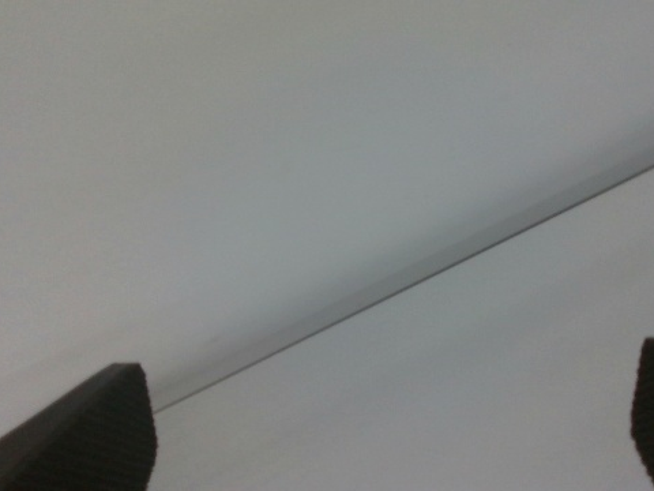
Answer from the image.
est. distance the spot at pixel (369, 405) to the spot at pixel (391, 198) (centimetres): 23
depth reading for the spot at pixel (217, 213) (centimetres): 62
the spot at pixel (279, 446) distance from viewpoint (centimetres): 59
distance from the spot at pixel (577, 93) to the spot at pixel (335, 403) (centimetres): 44
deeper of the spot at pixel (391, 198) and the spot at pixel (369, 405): spot at pixel (391, 198)
